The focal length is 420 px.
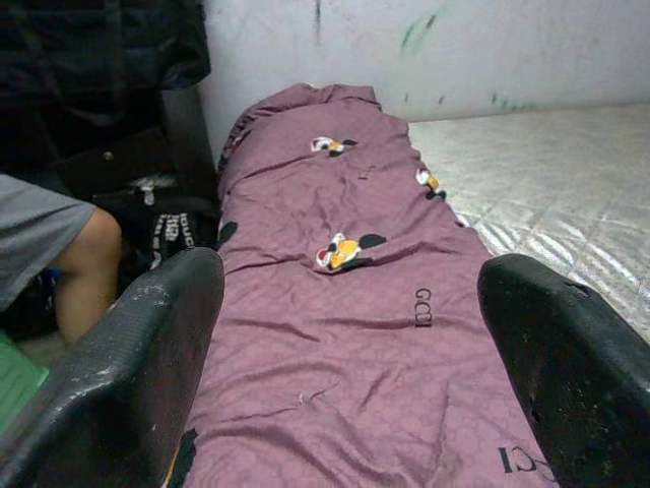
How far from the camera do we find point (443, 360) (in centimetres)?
50.5

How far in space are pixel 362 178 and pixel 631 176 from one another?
616 millimetres

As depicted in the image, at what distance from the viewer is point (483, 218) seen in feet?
2.701

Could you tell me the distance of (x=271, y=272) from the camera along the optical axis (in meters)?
0.693

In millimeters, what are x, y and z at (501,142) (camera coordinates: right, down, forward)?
(492, -283, 1172)

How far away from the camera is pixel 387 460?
400 millimetres

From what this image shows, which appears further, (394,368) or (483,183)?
(483,183)

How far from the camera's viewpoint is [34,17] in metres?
0.828

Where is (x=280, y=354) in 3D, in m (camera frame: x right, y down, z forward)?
(-0.060, 0.143, 0.533)

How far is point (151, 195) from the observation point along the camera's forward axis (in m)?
1.075

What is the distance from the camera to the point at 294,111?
3.987 feet

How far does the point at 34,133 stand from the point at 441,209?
94.7 centimetres

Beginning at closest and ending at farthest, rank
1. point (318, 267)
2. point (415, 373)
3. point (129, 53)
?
point (415, 373) < point (318, 267) < point (129, 53)

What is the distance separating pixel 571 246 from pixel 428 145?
1.843ft

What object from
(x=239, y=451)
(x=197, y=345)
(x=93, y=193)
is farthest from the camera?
(x=93, y=193)

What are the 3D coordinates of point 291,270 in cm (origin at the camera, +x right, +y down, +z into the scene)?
(-5.9, 4.7, 69.2)

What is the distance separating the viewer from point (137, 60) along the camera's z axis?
88.2cm

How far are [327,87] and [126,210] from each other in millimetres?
689

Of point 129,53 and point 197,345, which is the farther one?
point 129,53

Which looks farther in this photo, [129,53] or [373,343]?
[129,53]

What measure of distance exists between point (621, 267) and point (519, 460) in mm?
457

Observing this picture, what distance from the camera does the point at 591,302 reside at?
70 mm
